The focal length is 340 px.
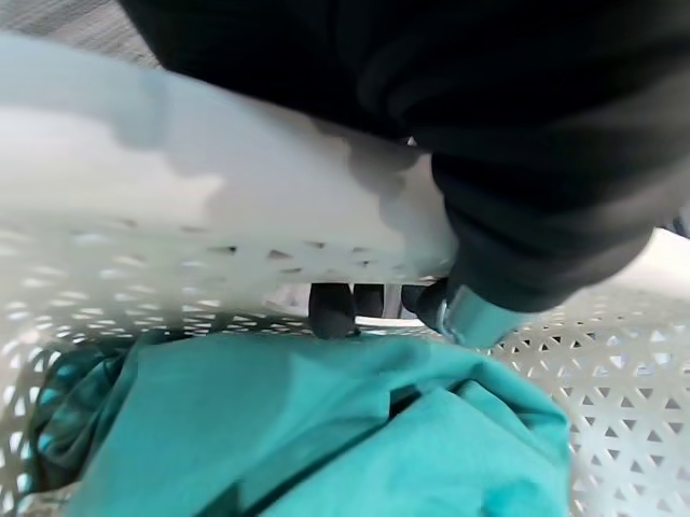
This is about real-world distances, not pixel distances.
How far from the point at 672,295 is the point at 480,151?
0.13 metres

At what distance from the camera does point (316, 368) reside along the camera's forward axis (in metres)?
0.11

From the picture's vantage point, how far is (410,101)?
0.05 meters

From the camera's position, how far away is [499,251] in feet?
0.21

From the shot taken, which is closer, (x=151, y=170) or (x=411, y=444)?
(x=151, y=170)

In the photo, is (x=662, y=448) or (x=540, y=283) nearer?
(x=540, y=283)

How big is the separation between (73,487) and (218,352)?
71mm

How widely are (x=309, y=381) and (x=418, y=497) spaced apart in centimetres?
4.7

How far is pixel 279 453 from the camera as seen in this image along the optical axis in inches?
3.90

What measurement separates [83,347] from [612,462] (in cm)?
26.7

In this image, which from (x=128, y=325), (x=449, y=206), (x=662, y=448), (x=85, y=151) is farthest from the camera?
(x=662, y=448)

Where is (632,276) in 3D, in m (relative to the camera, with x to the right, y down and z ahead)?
(0.091, 0.000, 0.110)

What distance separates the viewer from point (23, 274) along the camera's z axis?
0.08 m

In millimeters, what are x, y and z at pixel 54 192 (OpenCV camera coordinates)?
(-42, -12, 48)

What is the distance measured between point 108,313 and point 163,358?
2.3 centimetres

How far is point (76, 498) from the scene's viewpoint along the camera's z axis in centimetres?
9.1

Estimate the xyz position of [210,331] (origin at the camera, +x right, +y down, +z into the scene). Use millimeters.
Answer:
(-59, 22, 140)

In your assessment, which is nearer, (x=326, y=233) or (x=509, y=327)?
(x=326, y=233)

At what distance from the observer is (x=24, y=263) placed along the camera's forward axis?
0.07 metres

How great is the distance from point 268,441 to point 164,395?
0.130 feet

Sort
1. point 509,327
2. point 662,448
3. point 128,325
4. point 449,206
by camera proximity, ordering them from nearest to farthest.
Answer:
point 449,206, point 509,327, point 128,325, point 662,448

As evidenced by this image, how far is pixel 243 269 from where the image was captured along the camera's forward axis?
0.255ft

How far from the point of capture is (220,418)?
10.4cm
